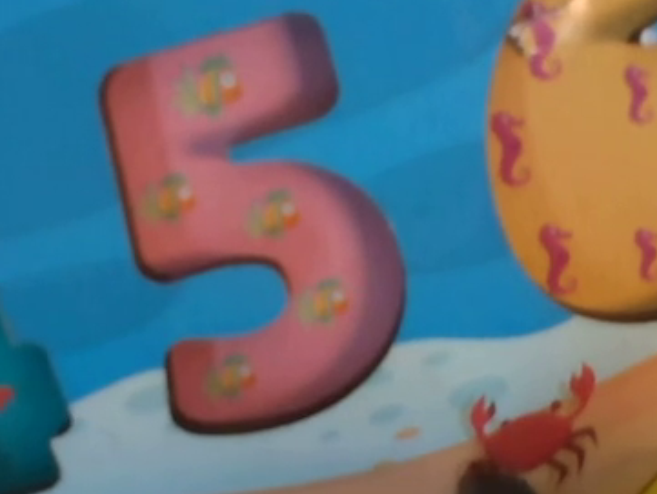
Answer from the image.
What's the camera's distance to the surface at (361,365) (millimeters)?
118 mm
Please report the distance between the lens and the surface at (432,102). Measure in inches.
4.5 in
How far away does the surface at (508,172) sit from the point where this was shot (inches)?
4.5 in
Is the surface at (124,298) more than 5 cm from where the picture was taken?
yes
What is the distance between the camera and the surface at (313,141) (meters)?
0.114 m
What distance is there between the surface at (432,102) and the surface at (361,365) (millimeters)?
28 mm
